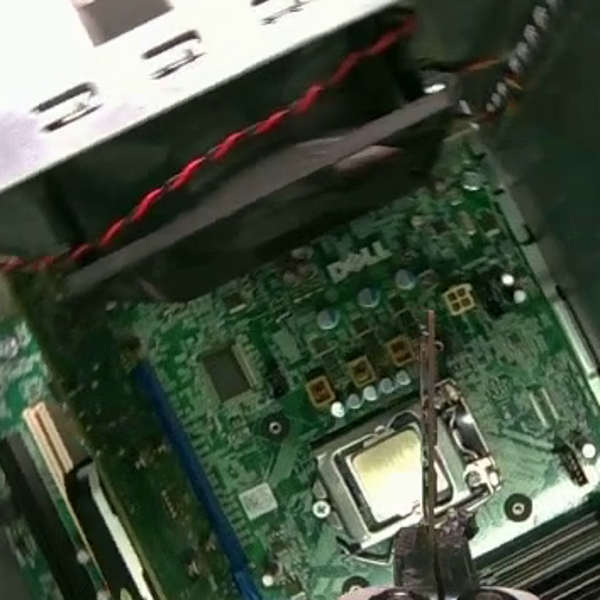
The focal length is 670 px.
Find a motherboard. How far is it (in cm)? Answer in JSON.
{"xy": [205, 456], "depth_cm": 27.7}
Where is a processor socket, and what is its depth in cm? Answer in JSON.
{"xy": [370, 461], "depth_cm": 27.3}
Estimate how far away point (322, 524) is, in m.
0.28
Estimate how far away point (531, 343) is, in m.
0.28
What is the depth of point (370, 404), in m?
0.28
